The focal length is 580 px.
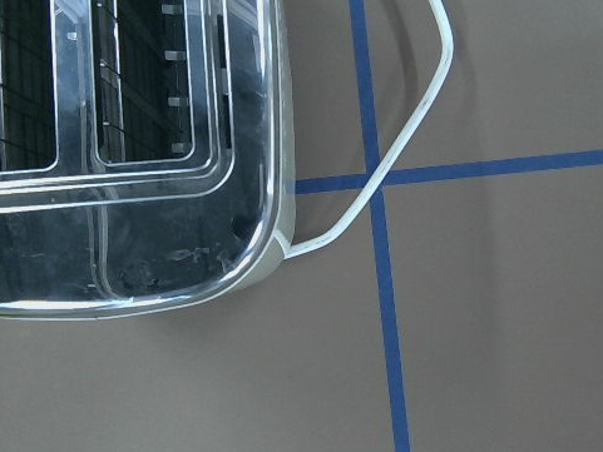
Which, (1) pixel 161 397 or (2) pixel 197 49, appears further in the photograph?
(1) pixel 161 397

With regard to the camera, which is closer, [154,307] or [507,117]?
[154,307]

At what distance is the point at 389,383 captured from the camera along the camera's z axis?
391 millimetres

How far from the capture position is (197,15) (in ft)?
0.734

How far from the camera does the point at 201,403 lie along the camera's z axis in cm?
39.4

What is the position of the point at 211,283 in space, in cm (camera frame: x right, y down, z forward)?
(-3.4, 2.2, 21.8)

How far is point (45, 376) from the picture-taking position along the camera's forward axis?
0.399m

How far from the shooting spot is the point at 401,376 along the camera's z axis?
1.283ft

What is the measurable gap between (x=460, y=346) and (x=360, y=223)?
0.106 metres

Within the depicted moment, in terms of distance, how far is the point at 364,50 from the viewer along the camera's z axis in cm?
40.6

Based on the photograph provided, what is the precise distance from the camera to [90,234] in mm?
218

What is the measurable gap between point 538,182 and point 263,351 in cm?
21.9

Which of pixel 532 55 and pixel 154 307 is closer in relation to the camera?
pixel 154 307

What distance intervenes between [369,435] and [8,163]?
0.909ft

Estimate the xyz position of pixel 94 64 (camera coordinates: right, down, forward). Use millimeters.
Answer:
(-81, -63, 227)

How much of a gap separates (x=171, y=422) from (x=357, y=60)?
280 millimetres

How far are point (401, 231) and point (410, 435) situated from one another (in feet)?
0.449

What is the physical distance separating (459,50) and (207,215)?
0.862ft

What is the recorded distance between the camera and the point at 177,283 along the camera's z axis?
21.8 centimetres

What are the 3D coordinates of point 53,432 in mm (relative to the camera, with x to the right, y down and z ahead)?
(-170, 142, 396)

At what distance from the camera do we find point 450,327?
392 mm
